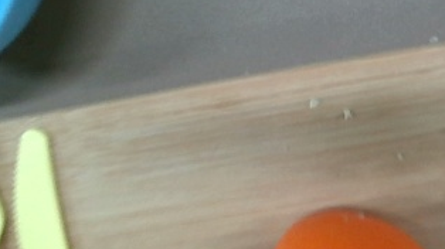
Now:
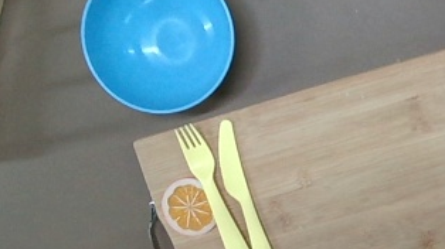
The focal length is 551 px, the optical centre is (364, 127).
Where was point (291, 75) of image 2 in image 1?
[195, 45]
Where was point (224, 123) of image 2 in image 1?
[31, 137]
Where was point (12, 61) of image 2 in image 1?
out of view
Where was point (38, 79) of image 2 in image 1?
out of view
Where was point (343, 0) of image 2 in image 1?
out of view
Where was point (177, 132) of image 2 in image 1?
out of view
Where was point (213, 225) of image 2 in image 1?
out of view
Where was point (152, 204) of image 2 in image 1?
out of view
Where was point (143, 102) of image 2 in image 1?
out of view
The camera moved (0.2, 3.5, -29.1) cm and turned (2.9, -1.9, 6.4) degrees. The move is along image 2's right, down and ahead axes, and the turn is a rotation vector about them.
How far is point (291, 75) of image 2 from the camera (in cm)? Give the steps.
Match in image 1: (195, 45)
Lens distortion: small
Without the rotation = (195, 45) rotated by (-2.9, 1.9, -6.4) degrees = (209, 92)
Shift in x = 209 - 291 = -82 px
Pixels from centre = 209 - 364 = -155 px
Depth = (focal length × move right - pixels from centre × move ahead) / shift = (551 × 0.2 - (-155) × (-29.1)) / (-82) = (110.2 - 4510.5) / (-82) = -4400.3 / (-82) = 53.7 cm
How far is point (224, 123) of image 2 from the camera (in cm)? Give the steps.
Match in image 1: (31, 137)
Lens distortion: small
Without the rotation = (31, 137) rotated by (-2.9, 1.9, -6.4) degrees = (59, 200)
Shift in x = 59 - 224 = -165 px
Pixels from centre = 59 - 364 = -305 px
Depth = (focal length × move right - pixels from centre × move ahead) / shift = (551 × 0.2 - (-305) × (-29.1)) / (-165) = (110.2 - 8875.5) / (-165) = -8765.3 / (-165) = 53.1 cm
